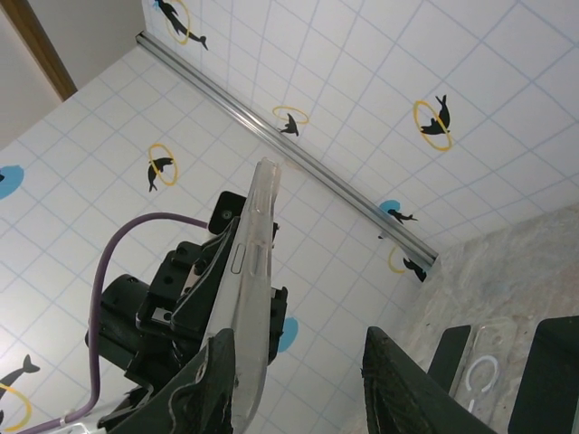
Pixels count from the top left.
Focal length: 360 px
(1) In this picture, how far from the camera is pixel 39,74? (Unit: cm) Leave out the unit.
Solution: 205.8
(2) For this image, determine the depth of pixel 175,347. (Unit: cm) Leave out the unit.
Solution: 28.3
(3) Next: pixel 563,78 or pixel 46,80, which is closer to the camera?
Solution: pixel 563,78
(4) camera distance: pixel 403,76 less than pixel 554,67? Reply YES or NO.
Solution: NO
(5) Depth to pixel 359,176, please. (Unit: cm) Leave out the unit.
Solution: 85.5
